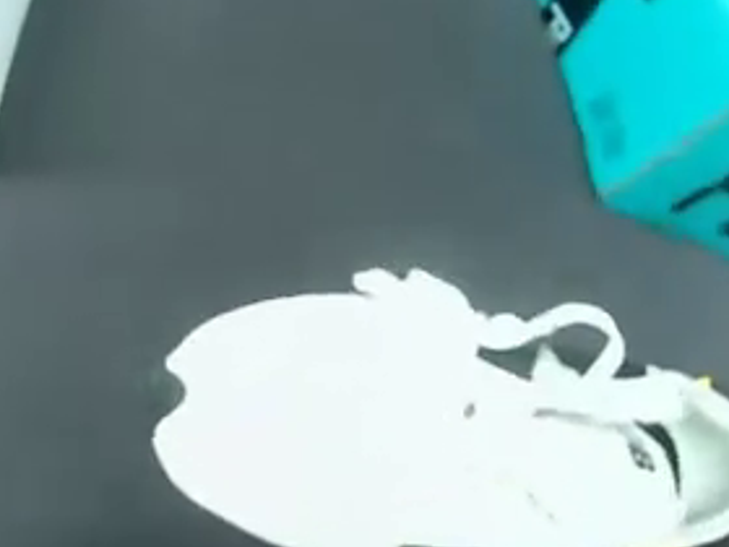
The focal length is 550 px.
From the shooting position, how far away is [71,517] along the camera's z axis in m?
0.183

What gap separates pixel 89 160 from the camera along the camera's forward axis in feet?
0.779

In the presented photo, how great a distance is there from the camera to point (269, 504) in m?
0.171

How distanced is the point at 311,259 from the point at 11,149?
0.518 ft

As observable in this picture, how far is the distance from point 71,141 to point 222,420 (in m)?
0.164

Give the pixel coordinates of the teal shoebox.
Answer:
(696, 71)

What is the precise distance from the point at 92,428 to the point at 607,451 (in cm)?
20.7

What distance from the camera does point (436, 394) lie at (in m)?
0.179

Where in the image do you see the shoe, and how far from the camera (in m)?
[430,425], 0.174 m

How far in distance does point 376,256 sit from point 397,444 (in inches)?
4.67

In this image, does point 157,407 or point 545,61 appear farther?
point 545,61

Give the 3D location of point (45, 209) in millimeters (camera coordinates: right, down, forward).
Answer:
(-143, -34, 222)

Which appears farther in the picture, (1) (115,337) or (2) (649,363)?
(2) (649,363)

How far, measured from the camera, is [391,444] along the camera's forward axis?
0.563 ft

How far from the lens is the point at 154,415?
21.0 centimetres

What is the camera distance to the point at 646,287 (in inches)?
13.64

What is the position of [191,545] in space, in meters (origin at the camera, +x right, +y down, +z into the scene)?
(-0.068, 0.111, 0.198)

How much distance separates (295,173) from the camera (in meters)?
0.273
